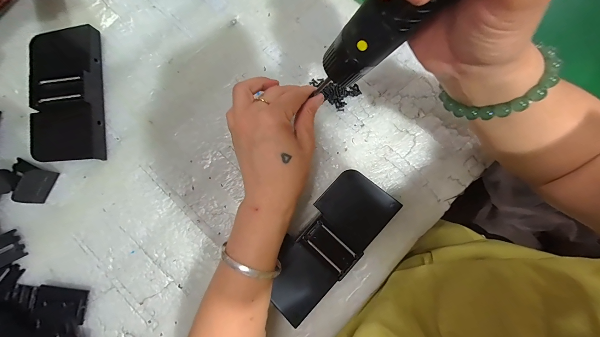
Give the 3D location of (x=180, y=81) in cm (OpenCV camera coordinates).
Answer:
(-14.8, -10.8, 32.5)

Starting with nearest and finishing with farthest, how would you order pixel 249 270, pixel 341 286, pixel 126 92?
pixel 249 270 → pixel 341 286 → pixel 126 92

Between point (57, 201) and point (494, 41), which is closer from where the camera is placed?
point (494, 41)

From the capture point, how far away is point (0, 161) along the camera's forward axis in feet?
1.038

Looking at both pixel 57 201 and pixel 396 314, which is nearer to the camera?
pixel 396 314

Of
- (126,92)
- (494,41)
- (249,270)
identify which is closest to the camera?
(494,41)

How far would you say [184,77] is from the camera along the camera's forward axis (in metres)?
0.326

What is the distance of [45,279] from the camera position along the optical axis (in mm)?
296

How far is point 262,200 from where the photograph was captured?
21.5cm

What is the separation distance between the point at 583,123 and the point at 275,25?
1.033ft

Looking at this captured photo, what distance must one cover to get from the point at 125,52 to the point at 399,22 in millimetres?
338

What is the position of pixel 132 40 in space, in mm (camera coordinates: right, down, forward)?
(-213, -164, 334)

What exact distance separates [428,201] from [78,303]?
401 mm

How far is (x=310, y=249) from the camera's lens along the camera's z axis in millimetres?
270

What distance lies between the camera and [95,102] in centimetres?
30.8

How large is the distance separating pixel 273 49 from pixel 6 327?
41.8cm

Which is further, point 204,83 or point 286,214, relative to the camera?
point 204,83

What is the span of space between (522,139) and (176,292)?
1.197 ft

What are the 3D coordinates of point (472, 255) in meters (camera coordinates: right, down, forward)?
(0.191, 0.097, 0.291)

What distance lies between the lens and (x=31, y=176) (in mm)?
293

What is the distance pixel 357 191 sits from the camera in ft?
0.920

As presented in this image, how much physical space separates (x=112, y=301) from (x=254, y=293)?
0.195 metres

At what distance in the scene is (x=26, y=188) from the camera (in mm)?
290
